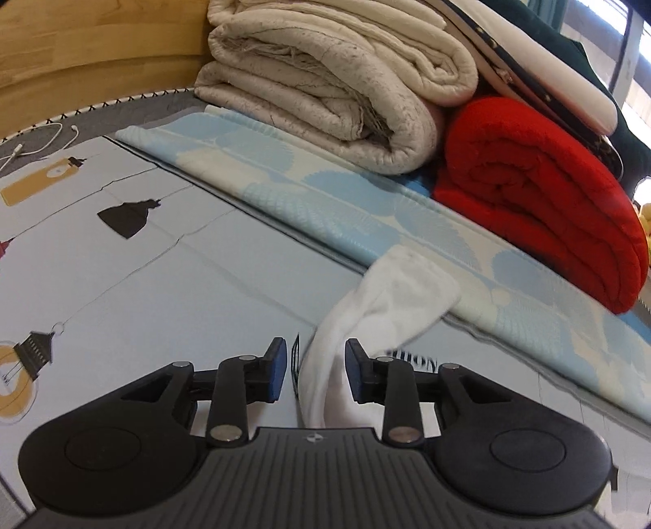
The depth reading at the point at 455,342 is ten inches.
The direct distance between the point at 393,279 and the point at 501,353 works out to six inches.
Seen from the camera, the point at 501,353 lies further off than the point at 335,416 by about four inches.
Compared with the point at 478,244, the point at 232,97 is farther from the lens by five inches.
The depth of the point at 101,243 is nine inches.
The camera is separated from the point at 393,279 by ten inches.
